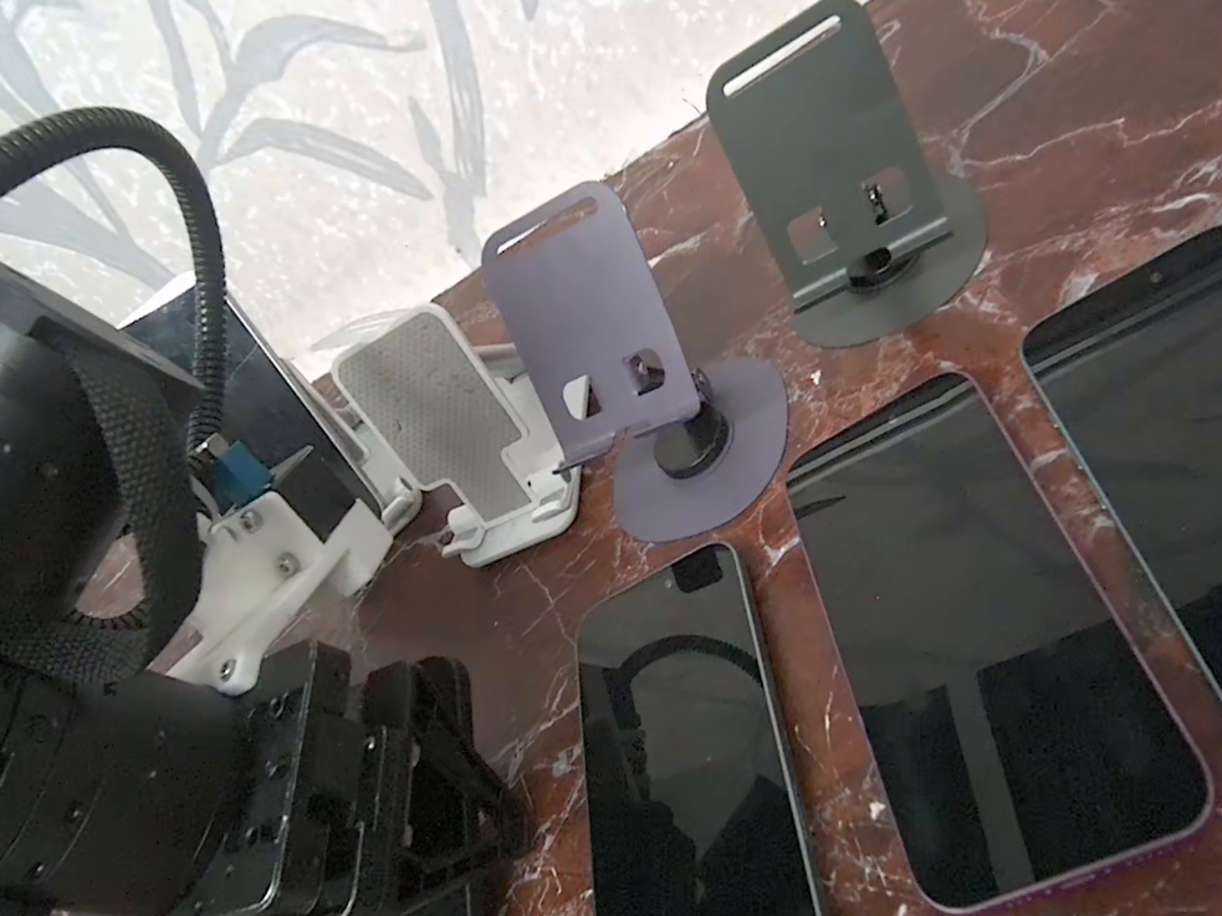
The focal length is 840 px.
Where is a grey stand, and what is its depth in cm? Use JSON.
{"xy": [847, 153], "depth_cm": 28.8}
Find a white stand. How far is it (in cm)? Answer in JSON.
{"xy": [445, 424], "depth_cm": 36.1}
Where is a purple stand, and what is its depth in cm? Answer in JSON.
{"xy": [613, 346], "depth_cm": 29.6}
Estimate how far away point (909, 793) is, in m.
0.221
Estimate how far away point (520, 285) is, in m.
0.298
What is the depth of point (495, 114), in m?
0.548
